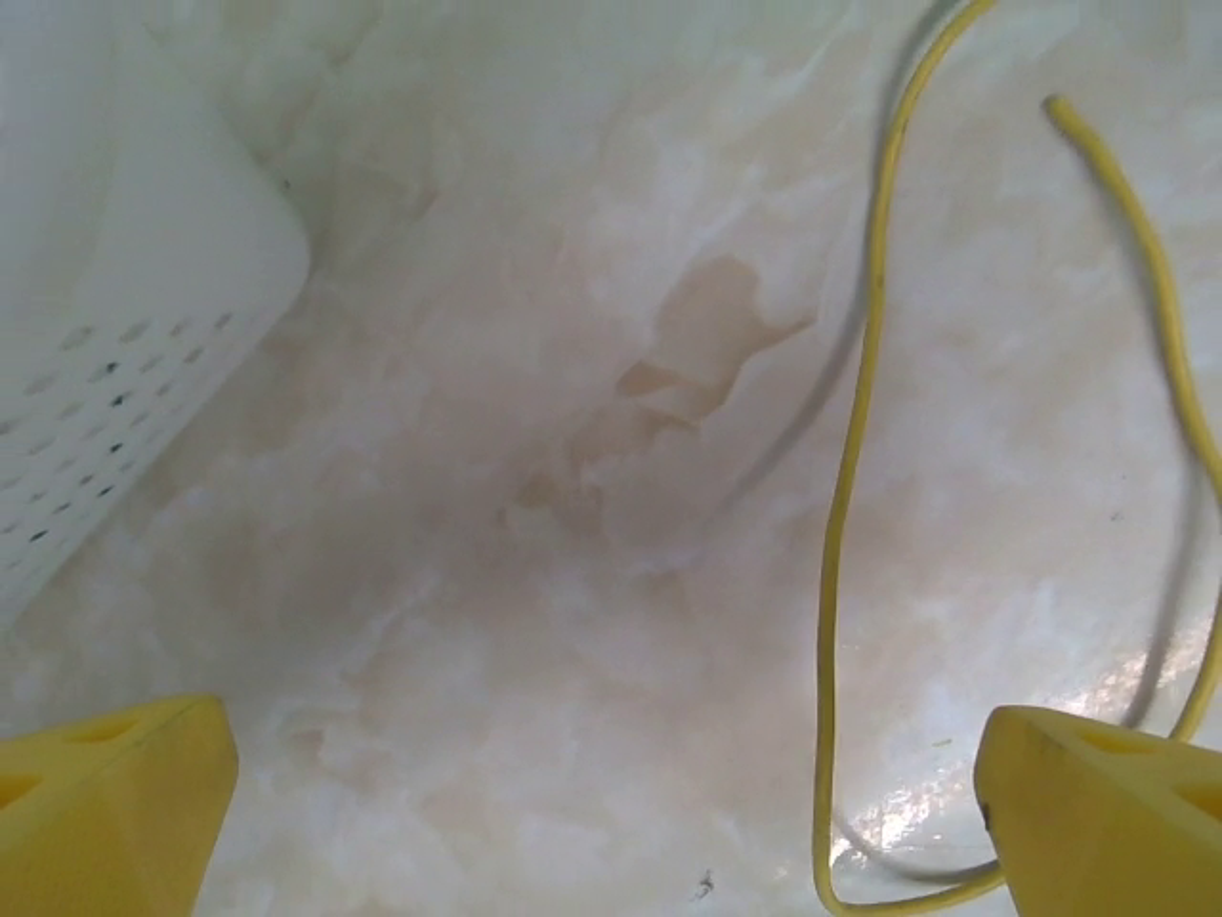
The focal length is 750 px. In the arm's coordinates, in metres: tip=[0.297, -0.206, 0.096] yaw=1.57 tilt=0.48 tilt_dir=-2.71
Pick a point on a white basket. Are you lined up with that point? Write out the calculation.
White basket: at (167, 256)
Spot straight below the gripper: (680, 607)
Gap right in the picture ≈ -0.079 m
Gap up in the picture ≈ 0.069 m
Picture right, in the arm's axes = (cos(yaw), sin(yaw)) = (cos(1.57), sin(1.57)) = (0.001, 1.000)
Picture up, in the arm's axes = (-sin(yaw), cos(yaw)) = (-1.000, 0.001)
Move = gap right * picture right + gap up * picture up = -0.079 * (0.001, 1.000) + 0.069 * (-1.000, 0.001) = (-0.069, -0.079) m
Goal = tip + move = (0.297, -0.206) + (-0.069, -0.079) = (0.228, -0.285) m
Length of the move = sqrt((-0.069)^2 + (-0.079)^2) = 0.105 m
Lined up (within 0.02 m)? 0.105 >= 0.02, so no
